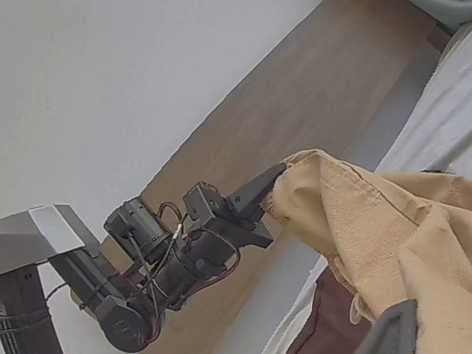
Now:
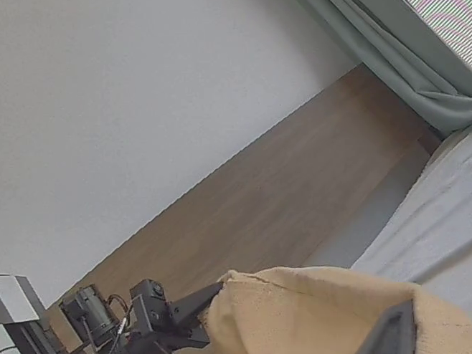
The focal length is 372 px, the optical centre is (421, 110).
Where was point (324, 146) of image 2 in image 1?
[334, 54]
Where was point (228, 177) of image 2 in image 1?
[243, 97]
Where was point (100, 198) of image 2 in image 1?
[120, 142]
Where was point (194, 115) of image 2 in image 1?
[199, 44]
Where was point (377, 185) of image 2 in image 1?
[393, 85]
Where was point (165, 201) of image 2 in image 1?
[185, 133]
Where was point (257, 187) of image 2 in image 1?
[274, 102]
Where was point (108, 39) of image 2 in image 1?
out of view
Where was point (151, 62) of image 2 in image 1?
[147, 1]
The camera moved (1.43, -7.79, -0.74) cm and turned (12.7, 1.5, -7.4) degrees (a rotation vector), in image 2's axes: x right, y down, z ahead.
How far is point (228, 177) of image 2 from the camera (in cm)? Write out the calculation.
Match in image 1: (243, 97)
Lens distortion: too large to triangulate
Depth by eye ≈ 103.6 cm
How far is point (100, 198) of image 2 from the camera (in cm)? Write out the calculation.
Match in image 1: (120, 142)
Lens distortion: too large to triangulate
Depth by eye ≈ 81.6 cm
